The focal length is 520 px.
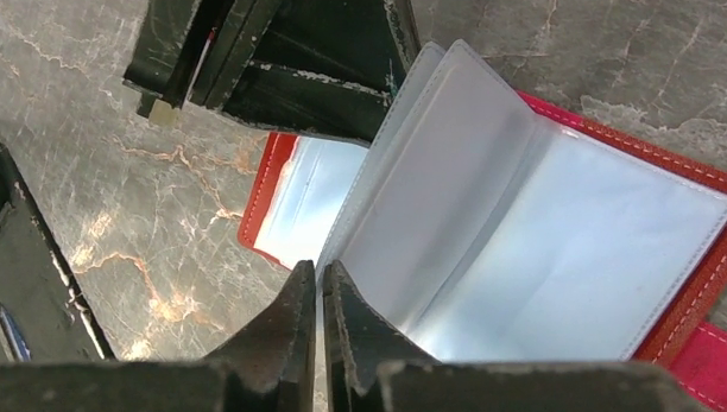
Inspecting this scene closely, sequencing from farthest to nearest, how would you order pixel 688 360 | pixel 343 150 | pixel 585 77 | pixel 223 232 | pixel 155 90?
pixel 223 232 → pixel 343 150 → pixel 585 77 → pixel 688 360 → pixel 155 90

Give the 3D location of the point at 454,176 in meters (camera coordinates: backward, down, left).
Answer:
(-0.162, -0.009, -0.028)

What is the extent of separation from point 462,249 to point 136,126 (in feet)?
0.677

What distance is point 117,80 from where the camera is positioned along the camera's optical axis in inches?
11.88

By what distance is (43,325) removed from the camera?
0.309 meters

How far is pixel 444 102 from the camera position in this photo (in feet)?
0.476

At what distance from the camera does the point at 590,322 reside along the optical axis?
0.548ft

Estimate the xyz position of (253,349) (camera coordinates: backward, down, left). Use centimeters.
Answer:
(-8.2, 2.3, 1.8)

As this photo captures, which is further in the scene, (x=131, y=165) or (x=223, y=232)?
(x=131, y=165)

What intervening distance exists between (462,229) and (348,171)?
0.176 ft

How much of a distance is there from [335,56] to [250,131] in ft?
0.359

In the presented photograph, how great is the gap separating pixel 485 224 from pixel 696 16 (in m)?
0.092

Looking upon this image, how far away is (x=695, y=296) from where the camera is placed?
0.517 feet

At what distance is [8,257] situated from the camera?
334mm

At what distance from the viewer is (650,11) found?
17.5 cm

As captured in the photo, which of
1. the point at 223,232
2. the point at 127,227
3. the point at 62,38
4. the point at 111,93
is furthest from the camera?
the point at 62,38

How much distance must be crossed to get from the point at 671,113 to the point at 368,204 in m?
0.103

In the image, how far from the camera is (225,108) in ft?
0.487

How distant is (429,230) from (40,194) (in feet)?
0.941

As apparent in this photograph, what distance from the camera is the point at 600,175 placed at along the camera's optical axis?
0.565 feet

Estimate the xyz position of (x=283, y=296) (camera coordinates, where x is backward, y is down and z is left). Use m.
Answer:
(-0.110, 0.019, 0.017)

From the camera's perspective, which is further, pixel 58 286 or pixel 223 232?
pixel 58 286

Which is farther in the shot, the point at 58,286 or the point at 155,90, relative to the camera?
the point at 58,286
